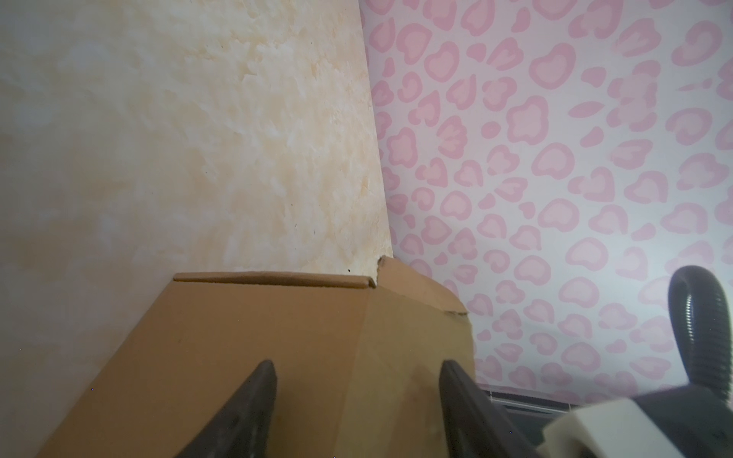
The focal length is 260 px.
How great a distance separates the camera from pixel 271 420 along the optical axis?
0.087 meters

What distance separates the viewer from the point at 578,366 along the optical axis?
617 millimetres

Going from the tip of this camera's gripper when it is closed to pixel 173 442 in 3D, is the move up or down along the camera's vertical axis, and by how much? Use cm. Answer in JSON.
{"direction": "down", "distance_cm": 2.8}

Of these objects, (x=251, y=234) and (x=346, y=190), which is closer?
(x=251, y=234)

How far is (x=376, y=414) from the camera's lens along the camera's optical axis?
0.276 ft

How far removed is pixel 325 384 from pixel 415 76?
0.641 meters

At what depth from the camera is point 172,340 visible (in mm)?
138

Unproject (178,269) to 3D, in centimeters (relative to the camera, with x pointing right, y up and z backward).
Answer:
(-12.9, -2.7, -18.5)

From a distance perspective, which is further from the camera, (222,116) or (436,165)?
(436,165)

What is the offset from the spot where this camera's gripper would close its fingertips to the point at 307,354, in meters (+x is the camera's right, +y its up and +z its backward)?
(-0.018, 0.005, -0.006)

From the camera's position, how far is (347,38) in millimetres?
475

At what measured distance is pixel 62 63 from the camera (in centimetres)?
13.7

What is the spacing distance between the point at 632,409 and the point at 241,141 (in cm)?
28.5

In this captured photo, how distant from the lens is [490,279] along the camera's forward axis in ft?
2.118

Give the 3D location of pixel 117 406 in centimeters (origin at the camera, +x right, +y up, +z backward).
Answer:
(-11.5, -8.0, -12.2)

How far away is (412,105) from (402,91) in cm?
4.0

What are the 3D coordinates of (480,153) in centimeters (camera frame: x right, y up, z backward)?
(28.1, 16.1, -58.0)

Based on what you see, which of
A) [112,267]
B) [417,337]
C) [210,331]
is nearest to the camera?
[417,337]

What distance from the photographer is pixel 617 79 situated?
0.463 meters

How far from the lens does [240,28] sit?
24.9cm

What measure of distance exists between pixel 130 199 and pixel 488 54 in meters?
0.636

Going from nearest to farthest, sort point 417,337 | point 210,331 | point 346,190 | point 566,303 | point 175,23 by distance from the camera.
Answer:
point 417,337, point 210,331, point 175,23, point 346,190, point 566,303

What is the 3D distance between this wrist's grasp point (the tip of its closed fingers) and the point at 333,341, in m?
0.014

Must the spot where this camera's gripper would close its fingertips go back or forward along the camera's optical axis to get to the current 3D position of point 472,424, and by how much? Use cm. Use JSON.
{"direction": "back", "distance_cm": 2.5}

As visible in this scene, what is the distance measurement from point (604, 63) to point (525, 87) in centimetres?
12.2

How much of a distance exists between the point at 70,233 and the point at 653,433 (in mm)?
251
